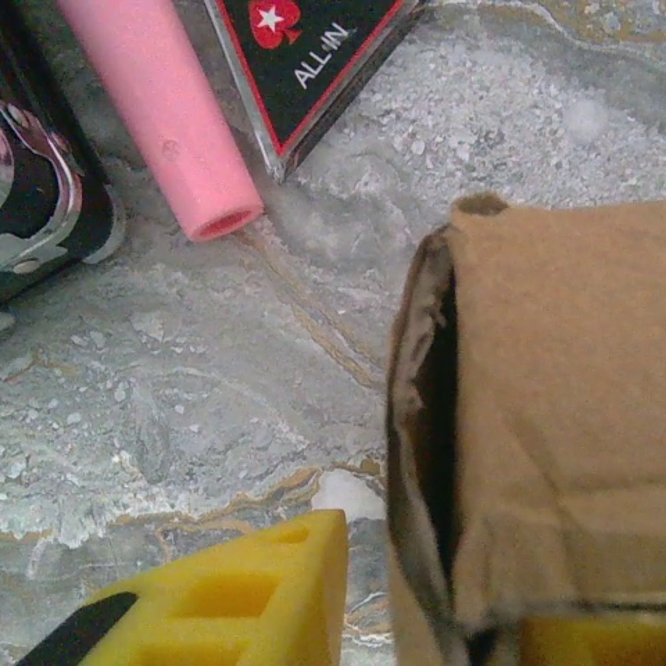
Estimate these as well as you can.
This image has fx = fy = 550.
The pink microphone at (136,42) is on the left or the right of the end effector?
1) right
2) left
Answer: 2
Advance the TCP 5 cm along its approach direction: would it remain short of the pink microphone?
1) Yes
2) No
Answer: 1
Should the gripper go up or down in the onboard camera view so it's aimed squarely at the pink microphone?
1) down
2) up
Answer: 2
